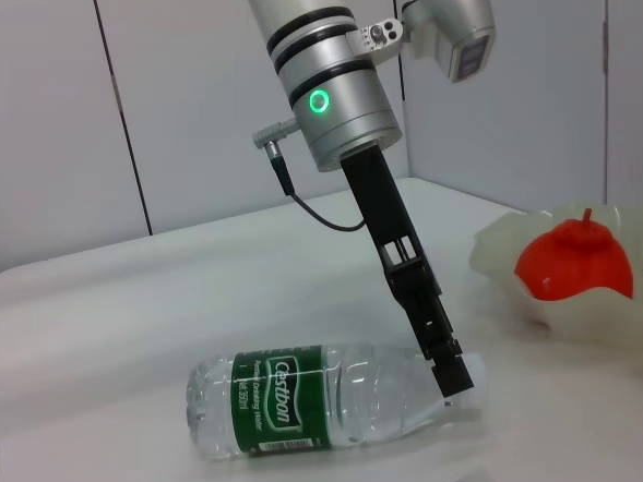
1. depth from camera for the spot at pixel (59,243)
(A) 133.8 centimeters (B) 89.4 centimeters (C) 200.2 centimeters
B
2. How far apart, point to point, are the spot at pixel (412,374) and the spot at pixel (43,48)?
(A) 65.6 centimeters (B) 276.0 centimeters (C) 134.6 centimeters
A
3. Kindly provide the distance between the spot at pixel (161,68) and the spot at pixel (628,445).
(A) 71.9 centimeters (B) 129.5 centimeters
A
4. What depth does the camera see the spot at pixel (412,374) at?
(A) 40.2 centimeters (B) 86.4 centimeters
A
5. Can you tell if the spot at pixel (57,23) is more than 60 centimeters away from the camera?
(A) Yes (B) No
A
